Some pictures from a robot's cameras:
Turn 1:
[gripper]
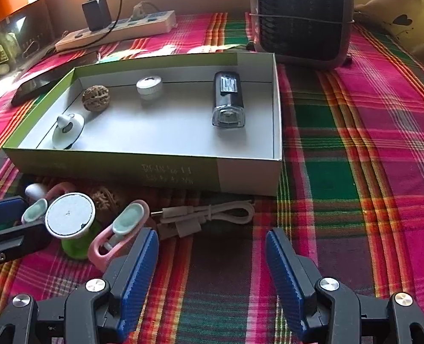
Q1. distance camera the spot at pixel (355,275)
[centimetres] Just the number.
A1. 12.9

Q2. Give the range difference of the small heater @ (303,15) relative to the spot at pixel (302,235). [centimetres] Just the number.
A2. 8.0

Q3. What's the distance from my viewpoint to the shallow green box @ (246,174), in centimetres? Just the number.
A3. 15.8

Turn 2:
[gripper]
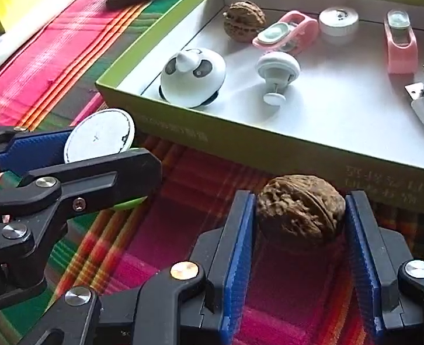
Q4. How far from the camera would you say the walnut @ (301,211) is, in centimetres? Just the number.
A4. 10.6

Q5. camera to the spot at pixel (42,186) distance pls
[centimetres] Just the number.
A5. 10.5

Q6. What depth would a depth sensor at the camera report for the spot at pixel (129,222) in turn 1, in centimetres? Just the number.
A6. 14.4

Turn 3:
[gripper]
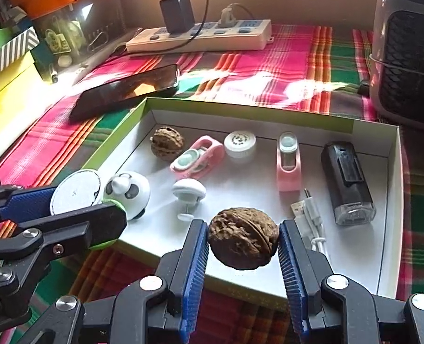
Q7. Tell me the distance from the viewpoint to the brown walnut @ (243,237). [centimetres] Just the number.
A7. 10.6

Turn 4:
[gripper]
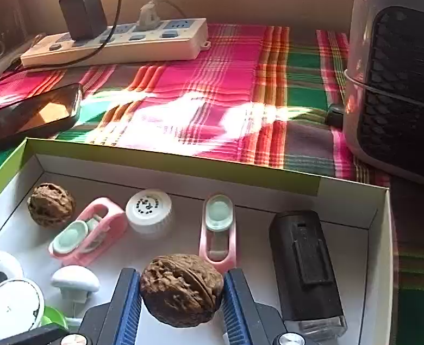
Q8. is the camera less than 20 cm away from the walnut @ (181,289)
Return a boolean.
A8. True

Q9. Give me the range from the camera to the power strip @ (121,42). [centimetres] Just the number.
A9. 36.0

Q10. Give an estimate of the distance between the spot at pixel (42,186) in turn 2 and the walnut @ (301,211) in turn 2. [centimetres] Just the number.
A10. 8.0

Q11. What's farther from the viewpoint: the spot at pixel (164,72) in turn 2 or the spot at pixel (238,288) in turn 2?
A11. spot at pixel (164,72) in turn 2

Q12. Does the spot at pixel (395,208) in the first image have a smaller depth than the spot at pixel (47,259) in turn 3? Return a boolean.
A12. False

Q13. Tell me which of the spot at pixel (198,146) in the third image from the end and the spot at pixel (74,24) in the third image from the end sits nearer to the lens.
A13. spot at pixel (198,146) in the third image from the end

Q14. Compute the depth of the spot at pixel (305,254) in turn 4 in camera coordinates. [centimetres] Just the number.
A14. 15.0

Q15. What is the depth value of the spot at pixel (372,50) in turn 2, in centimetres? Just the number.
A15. 20.8

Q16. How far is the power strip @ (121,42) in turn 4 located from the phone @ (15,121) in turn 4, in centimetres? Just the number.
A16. 15.2

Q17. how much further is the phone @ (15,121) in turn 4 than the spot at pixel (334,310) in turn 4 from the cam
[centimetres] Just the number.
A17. 15.9

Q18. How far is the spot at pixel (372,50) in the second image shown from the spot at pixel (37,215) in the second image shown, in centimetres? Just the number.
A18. 21.2

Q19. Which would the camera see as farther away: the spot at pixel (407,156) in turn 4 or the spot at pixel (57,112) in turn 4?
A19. spot at pixel (57,112) in turn 4

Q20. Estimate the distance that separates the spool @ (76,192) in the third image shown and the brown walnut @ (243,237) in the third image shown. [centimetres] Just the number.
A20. 8.6

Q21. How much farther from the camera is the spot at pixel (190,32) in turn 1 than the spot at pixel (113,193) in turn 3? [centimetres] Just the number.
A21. 18.7

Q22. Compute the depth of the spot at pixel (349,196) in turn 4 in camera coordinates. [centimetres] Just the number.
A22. 16.6

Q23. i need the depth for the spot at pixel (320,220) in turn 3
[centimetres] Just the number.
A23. 18.0

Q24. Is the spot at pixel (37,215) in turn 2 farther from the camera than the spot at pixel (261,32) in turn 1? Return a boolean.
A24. False

